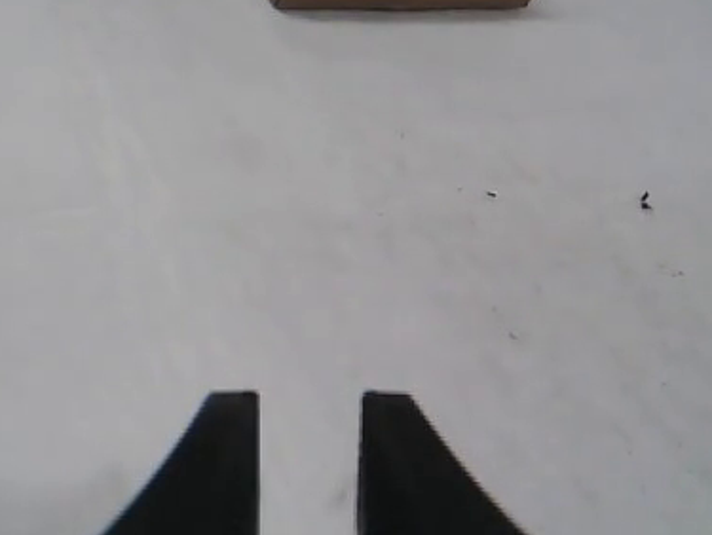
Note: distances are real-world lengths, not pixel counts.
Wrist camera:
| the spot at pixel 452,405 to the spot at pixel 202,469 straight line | 19.9 cm. |
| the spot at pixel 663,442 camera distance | 30.8 cm. |
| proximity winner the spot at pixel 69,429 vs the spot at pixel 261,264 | The spot at pixel 69,429. |
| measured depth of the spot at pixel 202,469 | 9.4 cm. |
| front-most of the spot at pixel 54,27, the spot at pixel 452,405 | The spot at pixel 452,405. |
